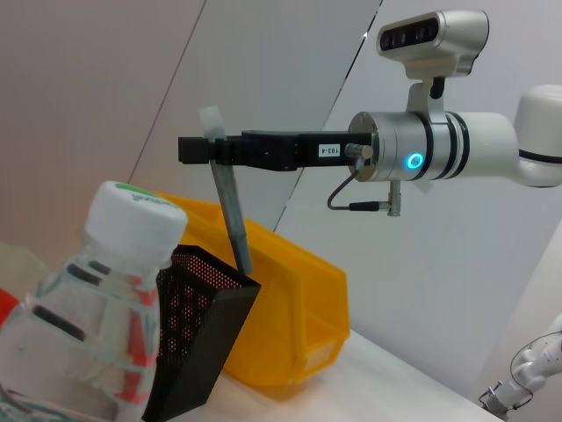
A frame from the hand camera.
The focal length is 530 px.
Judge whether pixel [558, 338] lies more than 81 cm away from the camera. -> yes
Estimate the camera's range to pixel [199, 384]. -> 41.4 cm.
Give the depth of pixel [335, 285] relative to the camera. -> Estimated at 59.4 cm.
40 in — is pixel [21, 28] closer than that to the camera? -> yes
